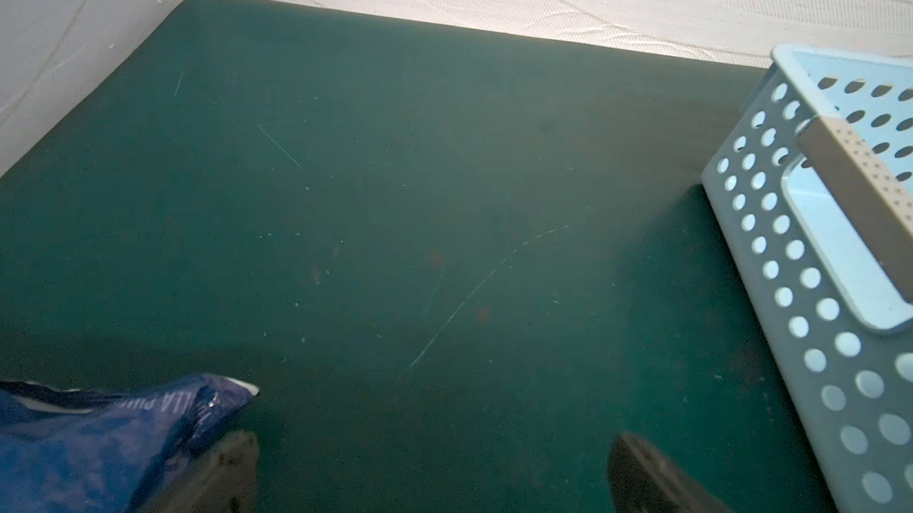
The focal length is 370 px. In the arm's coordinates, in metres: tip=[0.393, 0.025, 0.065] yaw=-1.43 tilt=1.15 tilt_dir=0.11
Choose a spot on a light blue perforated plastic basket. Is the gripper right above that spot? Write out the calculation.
Light blue perforated plastic basket: pixel (874, 354)
Where the gripper would land: (422, 491)
Gap right in the picture ≈ 0.160 m
Gap up in the picture ≈ 0.035 m
Picture right, in the arm's axes = (cos(yaw), sin(yaw)) = (cos(-1.43), sin(-1.43)) = (0.140, -0.990)
Picture up, in the arm's axes = (-sin(yaw), cos(yaw)) = (0.990, 0.140)
Move = gap right · picture right + gap up · picture up = 0.160 · (0.140, -0.990) + 0.035 · (0.990, 0.140) = (0.057, -0.154) m
Target = tip + move = (0.393, 0.025) + (0.057, -0.154) = (0.450, -0.129) m
Length of the move = √(0.057² + (-0.154)²) = 0.164 m
Lined up (within 0.02 m)? 0.164 ≥ 0.02, so no
